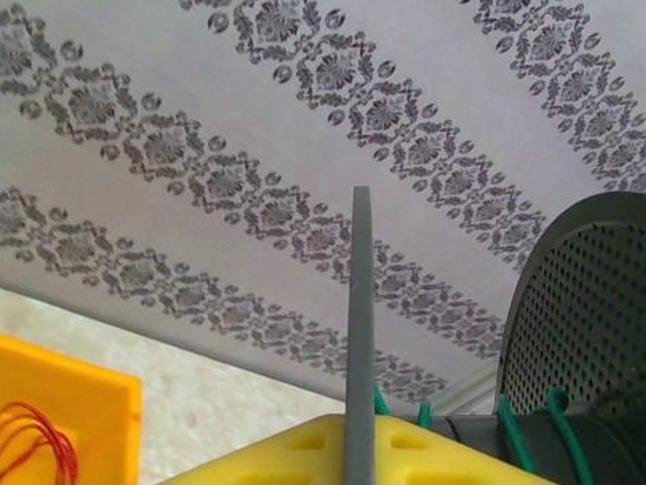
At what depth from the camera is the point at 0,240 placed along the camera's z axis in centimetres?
46.3

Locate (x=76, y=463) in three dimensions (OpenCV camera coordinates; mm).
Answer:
(-190, 171, 427)

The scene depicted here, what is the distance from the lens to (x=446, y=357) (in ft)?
2.46

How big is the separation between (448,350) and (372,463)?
70.5 centimetres

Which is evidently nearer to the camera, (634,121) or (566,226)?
(566,226)

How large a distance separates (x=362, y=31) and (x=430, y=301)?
354 millimetres

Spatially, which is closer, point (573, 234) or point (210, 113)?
point (573, 234)

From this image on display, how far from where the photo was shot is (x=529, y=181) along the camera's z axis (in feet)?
1.78

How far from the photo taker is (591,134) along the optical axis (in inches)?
20.15

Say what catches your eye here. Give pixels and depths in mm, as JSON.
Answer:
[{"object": "yellow bin", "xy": [108, 394], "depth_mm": 427}]

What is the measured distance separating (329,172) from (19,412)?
0.31 m

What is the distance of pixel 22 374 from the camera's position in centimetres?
39.0

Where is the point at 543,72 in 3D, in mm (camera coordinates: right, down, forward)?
(189, -146, 453)

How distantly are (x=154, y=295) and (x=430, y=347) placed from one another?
14.55 inches

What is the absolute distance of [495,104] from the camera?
0.47 metres

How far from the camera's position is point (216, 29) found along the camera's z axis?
14.86 inches

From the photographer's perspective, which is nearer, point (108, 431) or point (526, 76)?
point (108, 431)

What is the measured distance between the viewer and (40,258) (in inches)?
19.10
